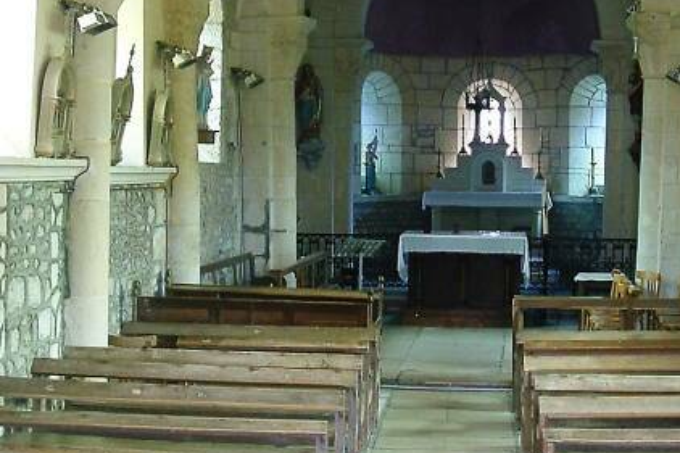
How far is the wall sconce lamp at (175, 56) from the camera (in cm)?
1086.7
